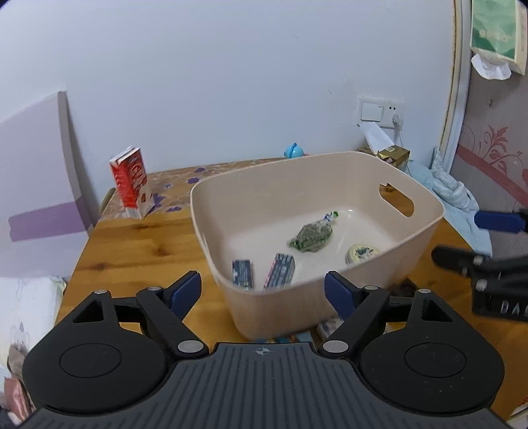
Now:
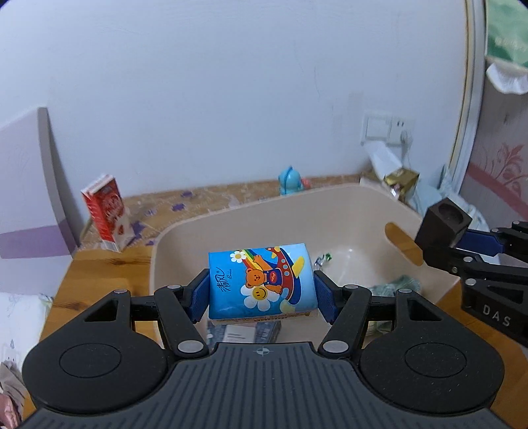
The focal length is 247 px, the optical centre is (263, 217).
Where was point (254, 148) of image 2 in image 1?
[261, 129]
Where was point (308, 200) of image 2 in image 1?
[314, 163]
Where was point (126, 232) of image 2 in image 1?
[148, 200]
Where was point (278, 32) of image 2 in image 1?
[283, 26]
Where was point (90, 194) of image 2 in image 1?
[118, 163]
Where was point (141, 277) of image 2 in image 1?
[164, 237]
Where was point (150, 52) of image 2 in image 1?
[169, 42]
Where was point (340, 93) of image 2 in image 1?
[337, 80]
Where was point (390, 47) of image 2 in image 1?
[382, 39]
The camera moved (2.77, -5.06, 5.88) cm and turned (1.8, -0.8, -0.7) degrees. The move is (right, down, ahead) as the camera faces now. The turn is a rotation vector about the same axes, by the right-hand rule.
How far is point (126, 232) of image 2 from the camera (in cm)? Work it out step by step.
In image 1: (148, 200)
Lens distortion: too large to triangulate
Depth ≈ 41.3 cm
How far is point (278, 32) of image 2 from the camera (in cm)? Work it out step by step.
In image 1: (283, 26)
Lens distortion: too large to triangulate
Depth ≈ 41.5 cm
